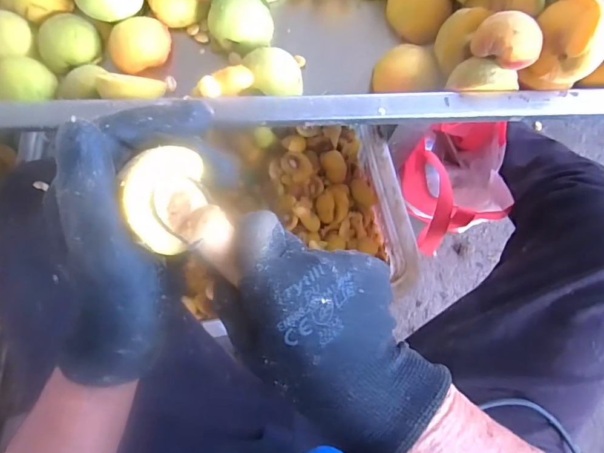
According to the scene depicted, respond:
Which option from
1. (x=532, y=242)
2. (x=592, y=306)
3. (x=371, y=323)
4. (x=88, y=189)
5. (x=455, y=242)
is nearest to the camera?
(x=88, y=189)

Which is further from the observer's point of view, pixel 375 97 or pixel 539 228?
pixel 539 228

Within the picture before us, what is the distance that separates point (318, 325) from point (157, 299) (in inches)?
3.43

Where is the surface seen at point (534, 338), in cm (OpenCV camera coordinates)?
(20.9, 10.0, 40.0)

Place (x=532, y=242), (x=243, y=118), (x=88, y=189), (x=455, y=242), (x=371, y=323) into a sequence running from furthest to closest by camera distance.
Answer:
1. (x=455, y=242)
2. (x=532, y=242)
3. (x=243, y=118)
4. (x=371, y=323)
5. (x=88, y=189)

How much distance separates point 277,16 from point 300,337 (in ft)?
1.14

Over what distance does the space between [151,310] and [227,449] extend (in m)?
0.17

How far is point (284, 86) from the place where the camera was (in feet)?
1.26

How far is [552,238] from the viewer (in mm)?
447

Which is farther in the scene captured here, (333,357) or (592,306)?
(592,306)

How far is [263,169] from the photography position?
1.968ft

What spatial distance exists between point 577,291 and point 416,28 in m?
0.28

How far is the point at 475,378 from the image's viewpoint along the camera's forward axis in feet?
1.33

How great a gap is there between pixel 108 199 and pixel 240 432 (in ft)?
0.80

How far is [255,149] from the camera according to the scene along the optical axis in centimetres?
60.4

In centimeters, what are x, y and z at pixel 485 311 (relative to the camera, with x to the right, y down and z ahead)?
(17.5, 8.0, 42.3)

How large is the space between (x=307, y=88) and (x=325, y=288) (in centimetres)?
26.3

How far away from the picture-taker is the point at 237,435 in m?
0.36

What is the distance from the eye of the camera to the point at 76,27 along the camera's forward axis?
392 millimetres

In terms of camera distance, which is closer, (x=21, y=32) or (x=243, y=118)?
(x=243, y=118)

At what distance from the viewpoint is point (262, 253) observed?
210 mm

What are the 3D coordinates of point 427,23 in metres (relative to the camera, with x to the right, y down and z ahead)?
(0.114, -0.185, 0.394)

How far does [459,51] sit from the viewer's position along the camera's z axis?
1.233 ft
